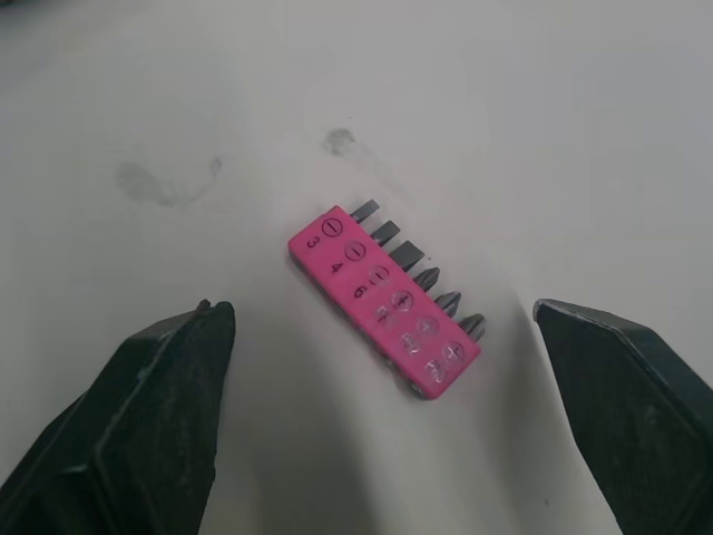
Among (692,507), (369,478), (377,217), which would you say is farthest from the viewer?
(377,217)

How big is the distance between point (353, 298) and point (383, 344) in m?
0.013

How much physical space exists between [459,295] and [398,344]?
2.2 centimetres

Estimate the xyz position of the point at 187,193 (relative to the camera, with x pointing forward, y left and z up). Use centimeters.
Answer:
(11.7, 4.6, 1.8)

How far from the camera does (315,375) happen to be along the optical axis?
0.335 ft

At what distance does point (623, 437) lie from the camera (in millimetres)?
68

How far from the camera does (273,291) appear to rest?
4.26 inches

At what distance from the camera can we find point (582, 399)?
0.080 m

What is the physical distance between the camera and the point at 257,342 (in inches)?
4.07

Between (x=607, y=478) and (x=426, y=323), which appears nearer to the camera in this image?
(x=607, y=478)

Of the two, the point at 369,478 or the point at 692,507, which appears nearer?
the point at 692,507

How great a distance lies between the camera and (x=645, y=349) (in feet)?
0.216

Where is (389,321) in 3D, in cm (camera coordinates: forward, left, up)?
(10.0, -0.7, -1.3)

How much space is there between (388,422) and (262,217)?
6.0 cm

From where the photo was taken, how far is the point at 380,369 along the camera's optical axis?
0.341 ft

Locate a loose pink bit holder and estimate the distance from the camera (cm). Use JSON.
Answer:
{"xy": [382, 299], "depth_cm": 10.1}

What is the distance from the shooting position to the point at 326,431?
98 millimetres
